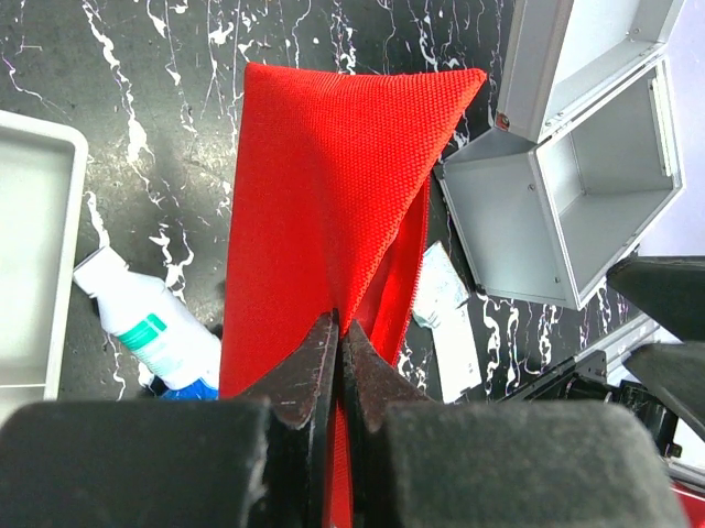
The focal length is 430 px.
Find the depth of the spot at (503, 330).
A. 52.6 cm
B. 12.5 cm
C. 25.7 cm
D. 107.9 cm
A.
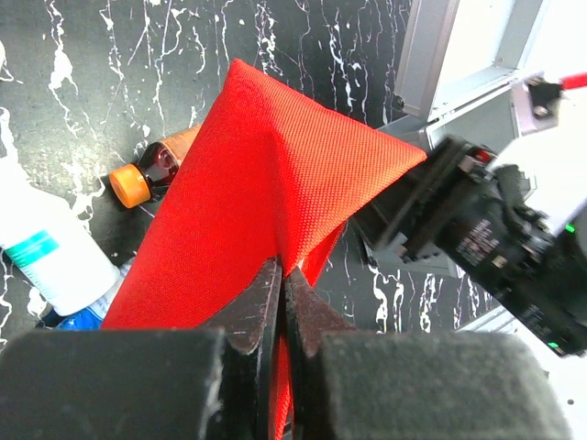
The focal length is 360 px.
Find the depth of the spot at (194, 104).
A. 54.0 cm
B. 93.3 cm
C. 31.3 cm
C.
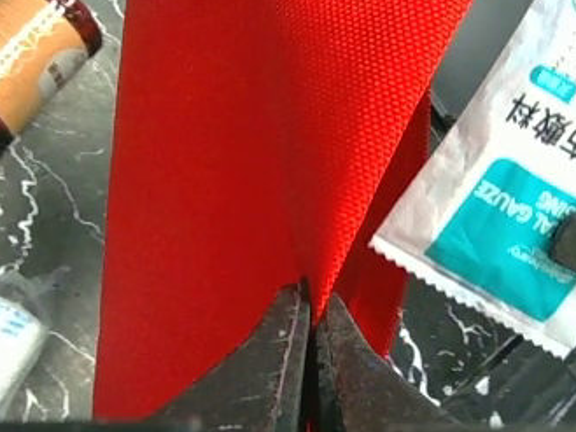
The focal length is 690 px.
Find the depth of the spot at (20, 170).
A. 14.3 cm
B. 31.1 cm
B.
